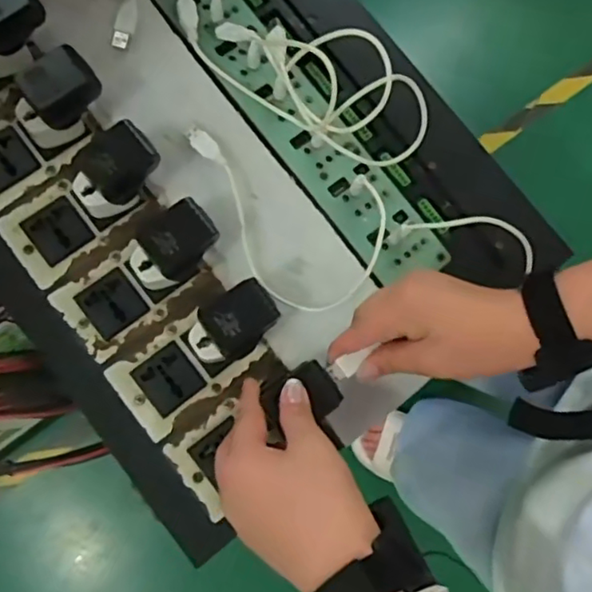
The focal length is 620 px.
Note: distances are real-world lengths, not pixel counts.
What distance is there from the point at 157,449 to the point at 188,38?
326 mm

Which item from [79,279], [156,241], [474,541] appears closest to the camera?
[156,241]

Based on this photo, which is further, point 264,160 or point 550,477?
point 264,160

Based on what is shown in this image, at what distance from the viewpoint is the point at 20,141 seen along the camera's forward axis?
1.550ft

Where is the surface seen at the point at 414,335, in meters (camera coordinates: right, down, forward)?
(0.076, 0.026, 0.398)

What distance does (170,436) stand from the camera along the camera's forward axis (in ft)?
1.468

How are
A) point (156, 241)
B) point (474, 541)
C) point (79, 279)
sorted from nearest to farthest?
point (156, 241) → point (79, 279) → point (474, 541)

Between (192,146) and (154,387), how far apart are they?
0.185 metres

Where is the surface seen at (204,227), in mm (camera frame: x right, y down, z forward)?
(-63, -47, 425)

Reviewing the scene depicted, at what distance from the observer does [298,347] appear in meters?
0.455

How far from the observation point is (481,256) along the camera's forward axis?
504mm

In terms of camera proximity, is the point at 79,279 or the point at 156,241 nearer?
the point at 156,241

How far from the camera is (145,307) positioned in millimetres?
460

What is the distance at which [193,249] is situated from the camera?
0.421 metres

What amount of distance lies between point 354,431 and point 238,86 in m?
0.287

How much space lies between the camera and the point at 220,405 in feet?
1.488

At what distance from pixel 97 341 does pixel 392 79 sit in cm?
28.8

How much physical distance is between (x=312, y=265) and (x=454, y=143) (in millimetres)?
163

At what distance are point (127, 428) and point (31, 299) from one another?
0.118 metres

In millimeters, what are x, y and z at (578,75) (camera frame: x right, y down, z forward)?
(632, -494, 1392)

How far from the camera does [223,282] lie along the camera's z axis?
468 millimetres

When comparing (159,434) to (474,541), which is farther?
(474,541)

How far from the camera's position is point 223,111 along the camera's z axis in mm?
492
